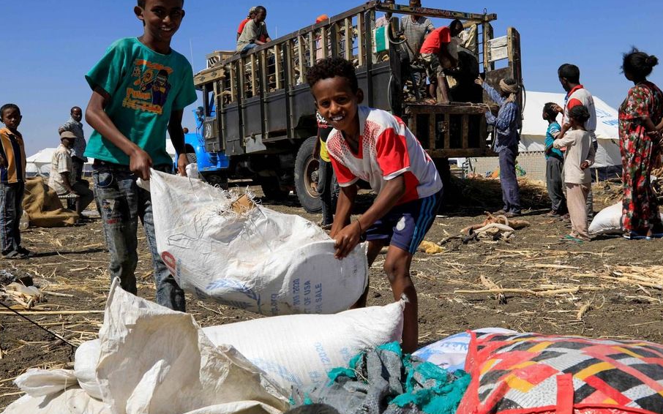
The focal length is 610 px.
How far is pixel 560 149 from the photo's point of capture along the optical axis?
671cm

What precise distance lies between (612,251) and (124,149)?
487 centimetres

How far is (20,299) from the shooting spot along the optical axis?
4.57 metres

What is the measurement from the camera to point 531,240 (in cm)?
682

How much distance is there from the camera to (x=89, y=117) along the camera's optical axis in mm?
2777

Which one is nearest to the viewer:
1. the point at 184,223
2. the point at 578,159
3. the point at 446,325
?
the point at 184,223

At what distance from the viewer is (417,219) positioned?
9.28 ft

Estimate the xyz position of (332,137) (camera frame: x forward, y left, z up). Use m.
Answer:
(2.93, -0.01, 0.34)

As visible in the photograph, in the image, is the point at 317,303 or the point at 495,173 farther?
the point at 495,173

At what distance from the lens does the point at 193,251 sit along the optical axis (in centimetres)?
245

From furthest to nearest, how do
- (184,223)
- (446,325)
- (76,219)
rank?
(76,219) → (446,325) → (184,223)

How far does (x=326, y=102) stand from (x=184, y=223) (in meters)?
0.81

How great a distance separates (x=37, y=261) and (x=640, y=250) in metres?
6.35

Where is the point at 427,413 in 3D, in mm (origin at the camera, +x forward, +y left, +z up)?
(1920, -304, -653)

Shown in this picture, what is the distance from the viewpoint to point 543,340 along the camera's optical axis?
202 centimetres

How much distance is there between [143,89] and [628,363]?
2.36 meters

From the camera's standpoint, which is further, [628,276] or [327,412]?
[628,276]

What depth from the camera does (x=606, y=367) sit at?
1.73 m

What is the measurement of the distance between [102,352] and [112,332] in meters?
0.08

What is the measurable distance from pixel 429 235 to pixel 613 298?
10.8 ft

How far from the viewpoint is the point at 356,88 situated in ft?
8.99

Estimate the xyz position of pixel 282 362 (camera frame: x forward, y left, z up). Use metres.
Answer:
(2.24, 0.18, -0.57)
